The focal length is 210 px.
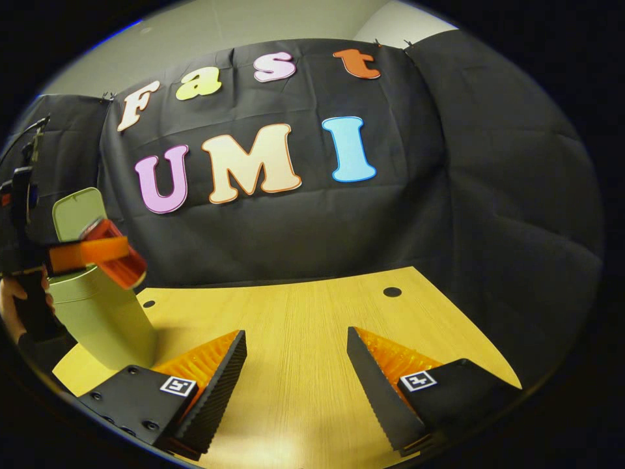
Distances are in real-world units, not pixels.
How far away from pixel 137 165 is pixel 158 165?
0.468ft

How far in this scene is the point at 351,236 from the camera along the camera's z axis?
746 millimetres

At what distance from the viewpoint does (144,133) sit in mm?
658

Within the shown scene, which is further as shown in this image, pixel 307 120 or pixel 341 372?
pixel 307 120

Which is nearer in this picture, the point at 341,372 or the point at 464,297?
the point at 341,372

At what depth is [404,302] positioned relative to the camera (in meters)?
0.43

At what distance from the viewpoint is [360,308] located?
44.4 cm

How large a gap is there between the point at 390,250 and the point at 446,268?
1.039ft

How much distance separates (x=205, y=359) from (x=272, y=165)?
705 mm

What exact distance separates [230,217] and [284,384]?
0.63 meters

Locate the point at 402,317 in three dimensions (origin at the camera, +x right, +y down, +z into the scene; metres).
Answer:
(0.191, 0.186, 0.383)

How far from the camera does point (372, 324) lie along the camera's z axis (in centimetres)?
37.9

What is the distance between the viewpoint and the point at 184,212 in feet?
2.35

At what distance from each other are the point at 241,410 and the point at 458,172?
1.02m

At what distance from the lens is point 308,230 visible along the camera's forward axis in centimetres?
73.8

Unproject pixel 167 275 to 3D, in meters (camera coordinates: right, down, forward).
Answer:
(-0.624, 0.187, 0.758)

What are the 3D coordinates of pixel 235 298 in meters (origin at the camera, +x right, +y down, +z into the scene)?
(-0.215, 0.200, 0.549)

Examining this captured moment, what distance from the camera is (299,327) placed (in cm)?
40.1

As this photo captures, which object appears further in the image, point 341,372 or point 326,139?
point 326,139

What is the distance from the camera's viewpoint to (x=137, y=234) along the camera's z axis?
72.2 cm

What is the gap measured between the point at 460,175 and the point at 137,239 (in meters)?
1.41
